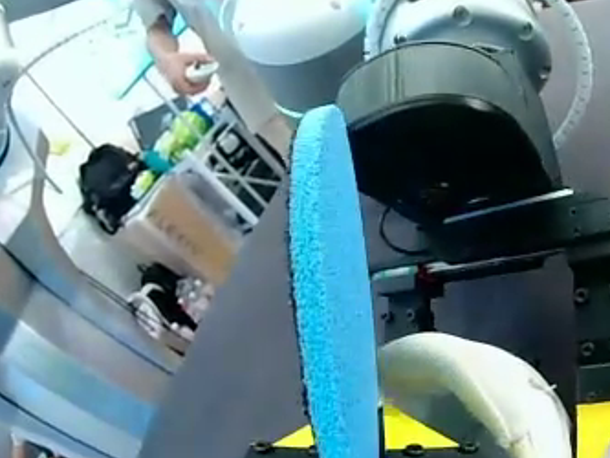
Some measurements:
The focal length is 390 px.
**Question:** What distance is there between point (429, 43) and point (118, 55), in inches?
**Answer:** That's roughly 76.8 inches.

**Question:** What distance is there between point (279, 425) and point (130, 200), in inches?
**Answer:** That's roughly 82.1 inches.

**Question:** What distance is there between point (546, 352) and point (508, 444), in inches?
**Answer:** That's roughly 5.0 inches.

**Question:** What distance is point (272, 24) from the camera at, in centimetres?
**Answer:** Depth: 23.3 centimetres.

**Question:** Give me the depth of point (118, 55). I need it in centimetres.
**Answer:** 160.2 centimetres, roughly.

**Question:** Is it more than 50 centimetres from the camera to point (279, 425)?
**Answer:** No

